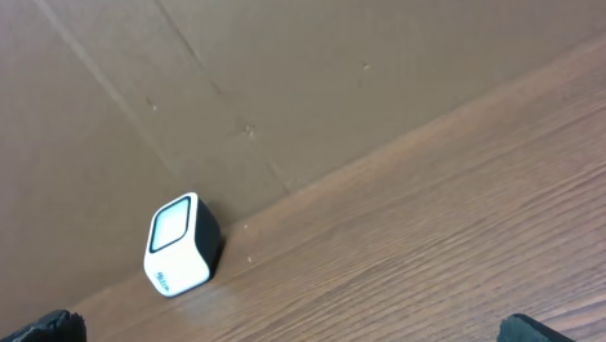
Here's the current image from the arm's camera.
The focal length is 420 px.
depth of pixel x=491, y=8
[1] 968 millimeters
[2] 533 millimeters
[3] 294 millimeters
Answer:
2
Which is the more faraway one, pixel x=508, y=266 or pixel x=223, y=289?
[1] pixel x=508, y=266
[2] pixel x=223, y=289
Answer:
2
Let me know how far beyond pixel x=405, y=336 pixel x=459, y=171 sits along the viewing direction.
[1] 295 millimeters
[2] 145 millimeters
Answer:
2
